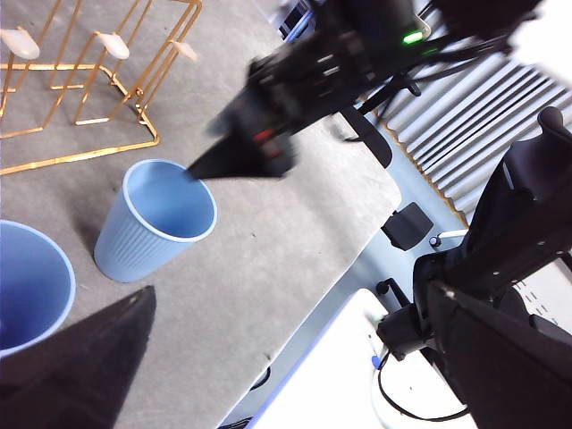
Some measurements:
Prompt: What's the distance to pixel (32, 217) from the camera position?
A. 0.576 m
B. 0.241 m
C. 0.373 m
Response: C

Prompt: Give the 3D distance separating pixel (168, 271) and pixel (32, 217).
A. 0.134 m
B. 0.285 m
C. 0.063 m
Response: A

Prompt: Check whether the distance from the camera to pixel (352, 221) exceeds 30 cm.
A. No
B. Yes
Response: B

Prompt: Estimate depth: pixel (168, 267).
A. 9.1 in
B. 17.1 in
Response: B

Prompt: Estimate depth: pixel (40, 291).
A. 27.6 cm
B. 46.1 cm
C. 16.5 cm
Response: A

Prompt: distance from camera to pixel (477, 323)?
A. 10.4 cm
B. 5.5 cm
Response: A

